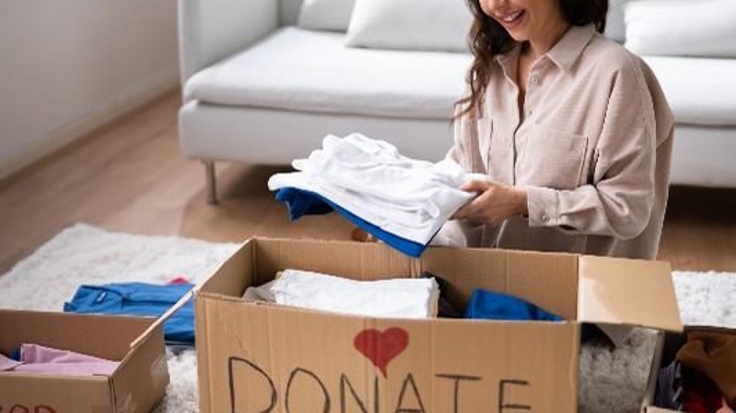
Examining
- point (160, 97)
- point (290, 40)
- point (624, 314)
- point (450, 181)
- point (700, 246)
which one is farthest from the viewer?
point (160, 97)

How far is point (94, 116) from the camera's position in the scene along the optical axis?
3946mm

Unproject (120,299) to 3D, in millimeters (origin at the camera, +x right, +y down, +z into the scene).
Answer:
(-514, 193, 2331)

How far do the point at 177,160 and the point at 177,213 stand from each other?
53 cm

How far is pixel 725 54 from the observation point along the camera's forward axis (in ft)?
10.2

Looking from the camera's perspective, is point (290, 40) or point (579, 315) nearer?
point (579, 315)

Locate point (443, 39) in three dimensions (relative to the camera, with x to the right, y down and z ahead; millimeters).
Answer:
(222, -489, 3213)

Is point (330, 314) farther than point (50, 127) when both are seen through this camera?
No

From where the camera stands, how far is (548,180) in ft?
6.05

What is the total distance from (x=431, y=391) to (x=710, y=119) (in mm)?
1492

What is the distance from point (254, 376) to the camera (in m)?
1.63

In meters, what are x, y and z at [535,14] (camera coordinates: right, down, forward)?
(0.27, -0.31, 1.79)

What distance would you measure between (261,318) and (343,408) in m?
0.18

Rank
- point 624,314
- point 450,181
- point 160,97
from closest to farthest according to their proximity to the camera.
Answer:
point 624,314, point 450,181, point 160,97

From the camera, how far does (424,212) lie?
5.61ft

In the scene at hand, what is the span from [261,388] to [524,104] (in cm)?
69

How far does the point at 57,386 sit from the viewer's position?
174cm

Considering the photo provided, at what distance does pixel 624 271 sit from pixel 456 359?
0.98ft

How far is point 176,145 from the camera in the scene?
374 centimetres

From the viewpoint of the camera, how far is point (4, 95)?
3.38 metres

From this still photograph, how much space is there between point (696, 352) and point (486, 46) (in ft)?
2.10

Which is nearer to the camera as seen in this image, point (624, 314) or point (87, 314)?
point (624, 314)

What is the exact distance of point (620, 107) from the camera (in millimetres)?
1770
